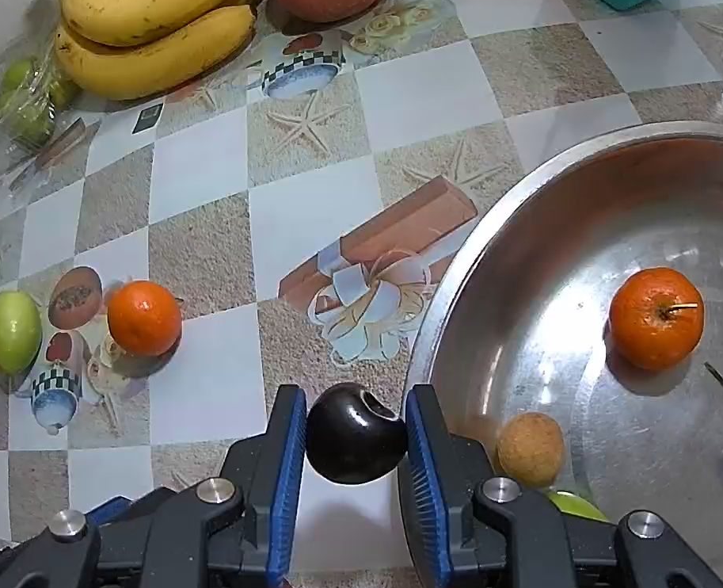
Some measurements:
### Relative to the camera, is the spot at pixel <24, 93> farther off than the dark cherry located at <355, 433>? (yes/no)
yes

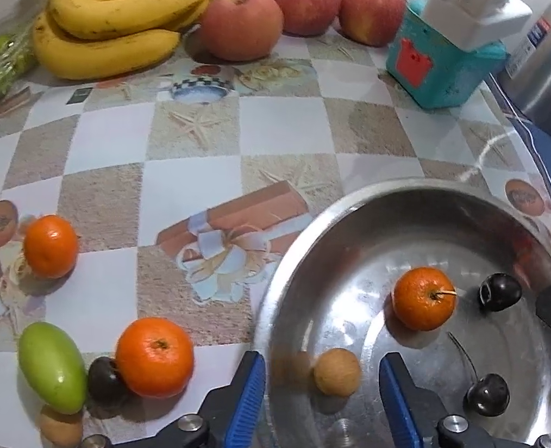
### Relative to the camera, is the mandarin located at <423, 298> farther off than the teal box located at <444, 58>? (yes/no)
no

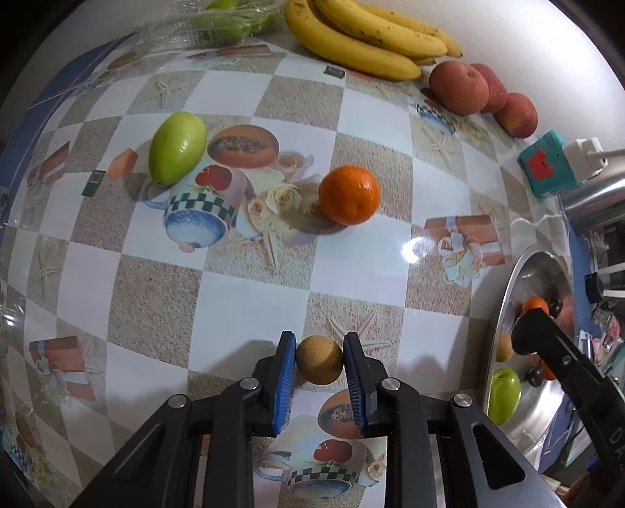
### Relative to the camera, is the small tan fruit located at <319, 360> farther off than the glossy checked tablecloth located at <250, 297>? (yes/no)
no

